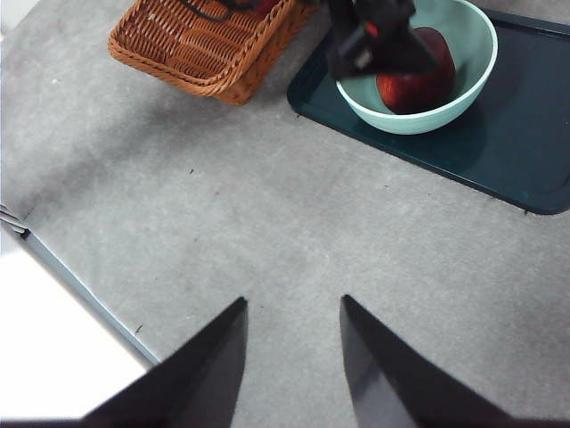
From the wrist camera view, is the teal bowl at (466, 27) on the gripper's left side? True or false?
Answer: False
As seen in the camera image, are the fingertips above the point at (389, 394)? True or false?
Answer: True
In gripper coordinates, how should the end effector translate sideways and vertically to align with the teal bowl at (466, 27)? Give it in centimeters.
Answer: Right 13.8 centimeters, up 9.4 centimeters
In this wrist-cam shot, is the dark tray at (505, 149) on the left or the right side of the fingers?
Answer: Right
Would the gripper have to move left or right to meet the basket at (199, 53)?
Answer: Left
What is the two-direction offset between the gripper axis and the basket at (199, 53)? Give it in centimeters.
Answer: Left 10.8 centimeters, up 7.6 centimeters
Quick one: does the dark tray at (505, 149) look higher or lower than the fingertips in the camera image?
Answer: Higher
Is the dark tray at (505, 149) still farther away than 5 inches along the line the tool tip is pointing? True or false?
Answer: True
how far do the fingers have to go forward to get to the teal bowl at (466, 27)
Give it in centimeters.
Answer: 24.8 centimeters
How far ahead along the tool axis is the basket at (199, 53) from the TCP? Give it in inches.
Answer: 15.7 inches
